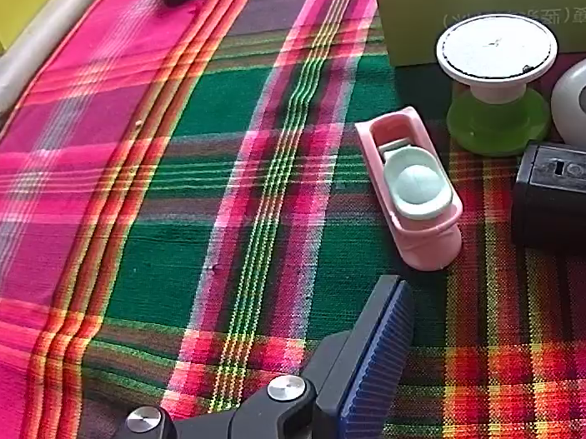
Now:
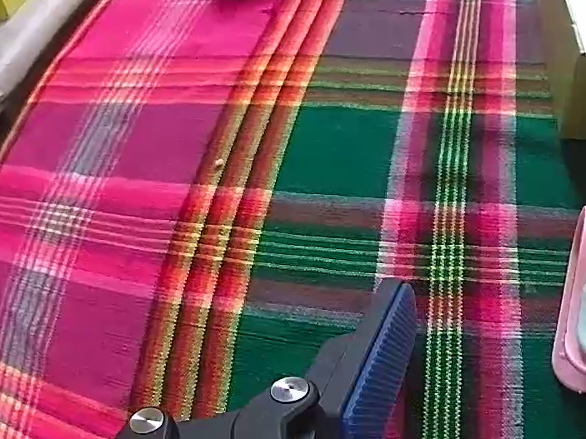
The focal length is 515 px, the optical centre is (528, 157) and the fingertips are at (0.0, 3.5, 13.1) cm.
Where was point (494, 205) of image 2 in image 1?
[326, 125]
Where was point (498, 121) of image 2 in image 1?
[344, 62]
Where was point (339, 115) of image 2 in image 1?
[228, 76]
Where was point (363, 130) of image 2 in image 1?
[242, 84]
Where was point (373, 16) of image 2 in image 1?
[271, 1]
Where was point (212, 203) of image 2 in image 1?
[129, 152]
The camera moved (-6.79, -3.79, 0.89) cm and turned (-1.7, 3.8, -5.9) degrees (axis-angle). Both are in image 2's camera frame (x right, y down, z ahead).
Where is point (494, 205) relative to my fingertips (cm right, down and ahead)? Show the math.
In image 1: (326, 125)
Lens distortion: small
Without the rotation = (326, 125) rotated by (1.7, -3.8, 5.9) degrees = (290, 85)
Parallax in x = 290 − 494 = -204 px
Pixels from centre = 290 − 528 = -238 px
Depth = (focal length × move right − pixels from centre × move ahead) ÷ parallax = (515 × (-6.79) − (-238) × 0.89) ÷ (-204) = (-3496.85 − (-211.82)) ÷ (-204) = -3285.03 ÷ (-204) = 16.1 cm
Right of the camera = (x − centre x) × depth ÷ focal length = (494 − 528) × 16.1 ÷ 515 = -1.1 cm
Down from the camera = (y − centre y) × depth ÷ focal length = (205 − 157) × 16.1 ÷ 515 = 1.5 cm
Offset = (right, down, depth) − fingertips = (-1.1, 1.5, 16.1) − (0.0, 3.5, 13.1) = (-1.1, -2.0, 3.0) cm
Would the fingertips close on that exact spot? no
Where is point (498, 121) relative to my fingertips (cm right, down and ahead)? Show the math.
In image 1: (344, 62)
Lens distortion: large, but it has little effect on this depth
Without the rotation = (344, 62) rotated by (1.7, -3.8, 5.9) degrees = (315, 23)
Parallax in x = 315 − 498 = -183 px
Pixels from centre = 315 − 528 = -213 px
Depth = (focal length × move right − pixels from centre × move ahead) ÷ parallax = (515 × (-6.79) − (-213) × 0.89) ÷ (-183) = (-3496.85 − (-189.57)) ÷ (-183) = -3307.28 ÷ (-183) = 18.1 cm
Right of the camera = (x − centre x) × depth ÷ focal length = (498 − 528) × 18.1 ÷ 515 = -1.1 cm
Down from the camera = (y − centre y) × depth ÷ focal length = (121 − 157) × 18.1 ÷ 515 = -1.3 cm
Offset = (right, down, depth) − fingertips = (-1.1, -1.3, 18.1) − (0.0, 3.5, 13.1) = (-1.1, -4.8, 5.0) cm
Would the fingertips close on that exact spot? no
